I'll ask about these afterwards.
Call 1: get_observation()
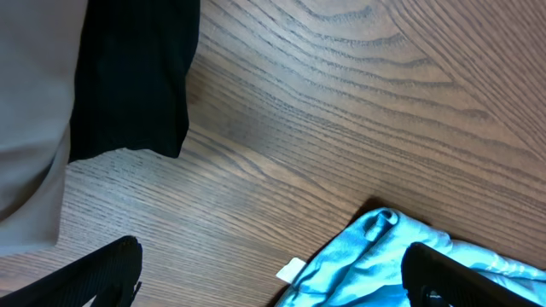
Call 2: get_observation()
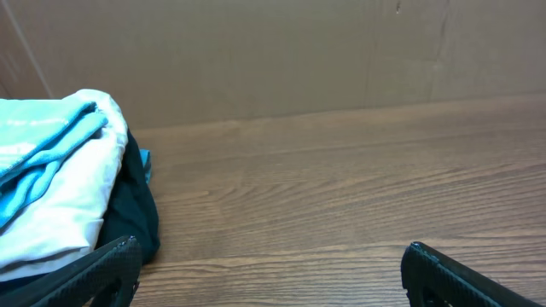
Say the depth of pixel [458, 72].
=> That's 59.5 centimeters.
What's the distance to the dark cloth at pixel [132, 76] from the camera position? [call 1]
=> It's about 10.6 centimeters away.
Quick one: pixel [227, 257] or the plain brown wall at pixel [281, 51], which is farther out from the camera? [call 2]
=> It would be the plain brown wall at pixel [281, 51].
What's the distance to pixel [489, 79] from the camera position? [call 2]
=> Maybe 60.6 centimeters.
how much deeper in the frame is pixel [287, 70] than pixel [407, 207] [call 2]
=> Something like 23.3 centimeters.
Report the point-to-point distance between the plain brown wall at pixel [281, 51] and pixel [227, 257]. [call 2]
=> The distance is about 41.3 centimeters.
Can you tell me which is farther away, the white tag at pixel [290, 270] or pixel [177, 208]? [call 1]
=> That would be the white tag at pixel [290, 270].
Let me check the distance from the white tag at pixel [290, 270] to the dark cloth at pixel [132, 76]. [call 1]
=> I get 21.4 centimeters.
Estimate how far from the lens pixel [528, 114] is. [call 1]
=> Maybe 24.4 centimeters.
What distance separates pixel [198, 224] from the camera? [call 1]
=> Close to 21.4 centimeters.
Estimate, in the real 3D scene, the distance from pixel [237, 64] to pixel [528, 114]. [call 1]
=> Looks like 26.0 centimeters.
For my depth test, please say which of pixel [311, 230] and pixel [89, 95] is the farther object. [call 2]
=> Pixel [89, 95].
